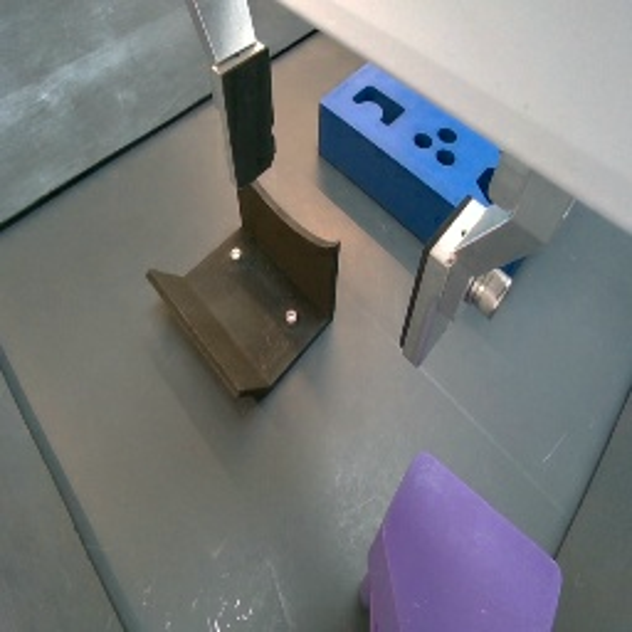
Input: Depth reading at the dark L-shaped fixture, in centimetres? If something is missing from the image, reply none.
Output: roughly 34.1 centimeters
